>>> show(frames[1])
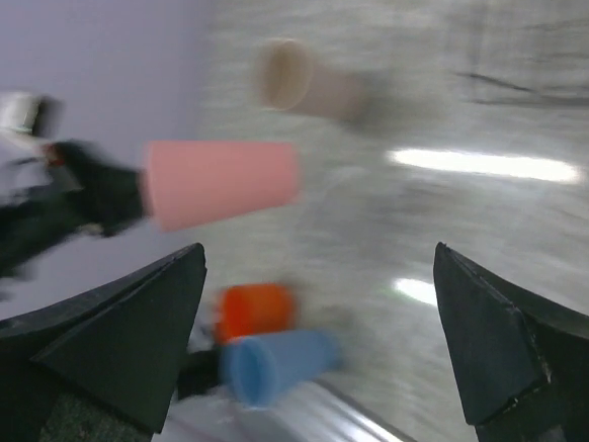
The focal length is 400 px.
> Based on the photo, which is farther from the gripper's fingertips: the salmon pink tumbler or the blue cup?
the blue cup
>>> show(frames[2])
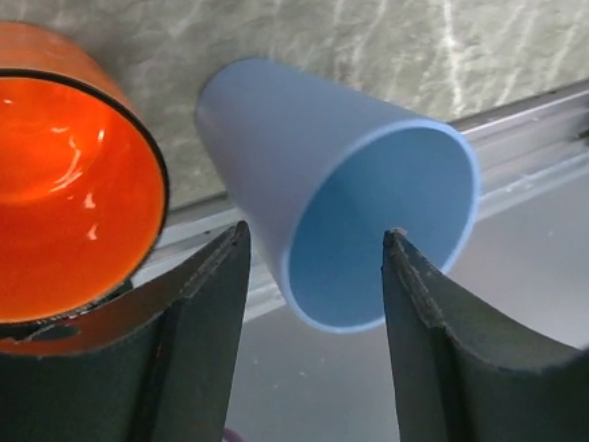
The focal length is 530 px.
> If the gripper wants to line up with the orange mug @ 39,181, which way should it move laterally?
left
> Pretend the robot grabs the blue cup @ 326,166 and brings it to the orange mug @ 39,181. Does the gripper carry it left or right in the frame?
left
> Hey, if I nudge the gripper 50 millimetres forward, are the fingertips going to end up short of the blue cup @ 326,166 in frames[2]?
no
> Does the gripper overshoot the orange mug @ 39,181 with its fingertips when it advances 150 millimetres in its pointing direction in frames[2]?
yes
